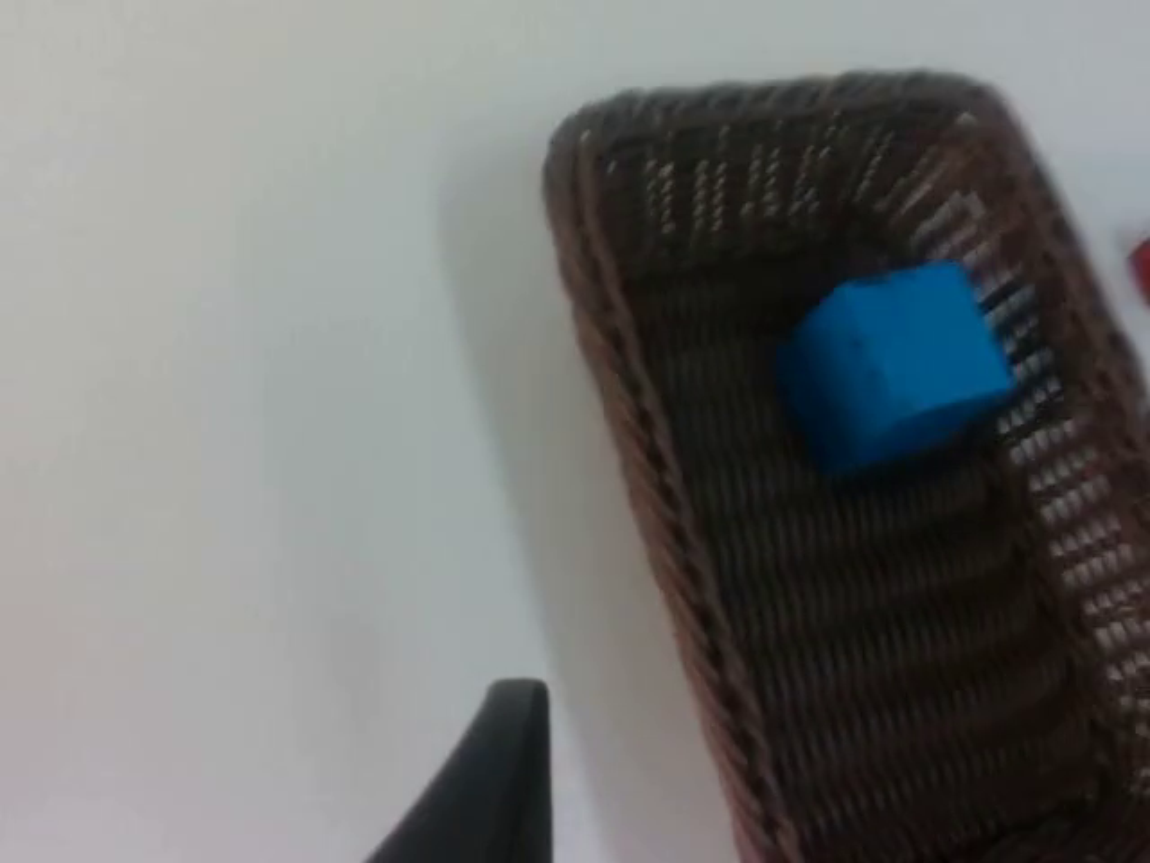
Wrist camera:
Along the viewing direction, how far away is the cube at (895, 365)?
35.4 cm
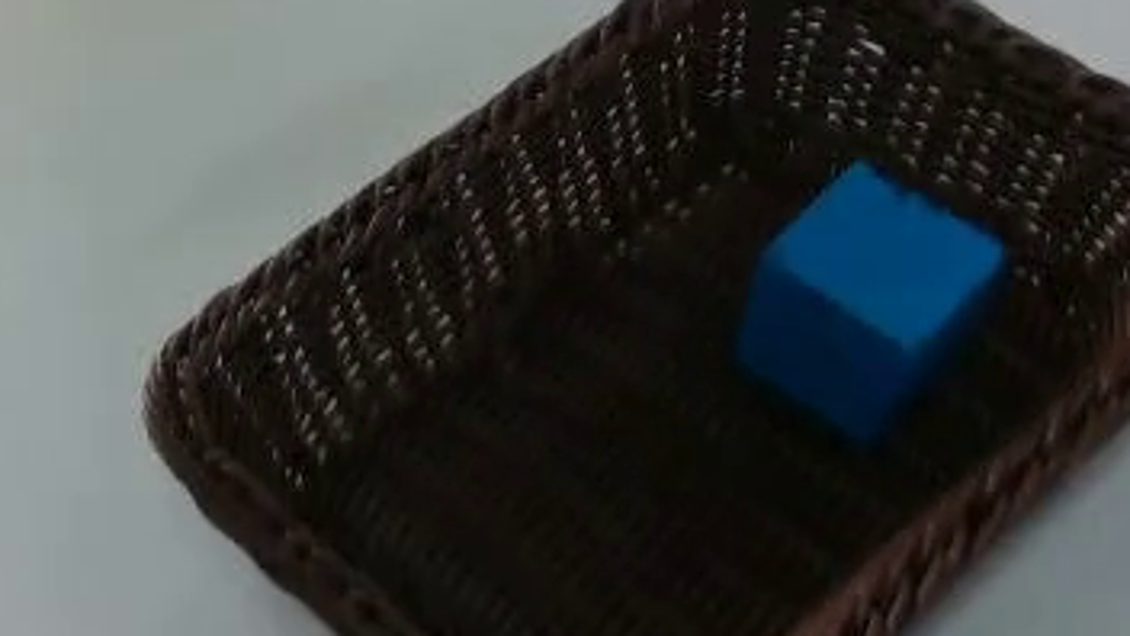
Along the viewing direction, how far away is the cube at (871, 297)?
54.6 cm
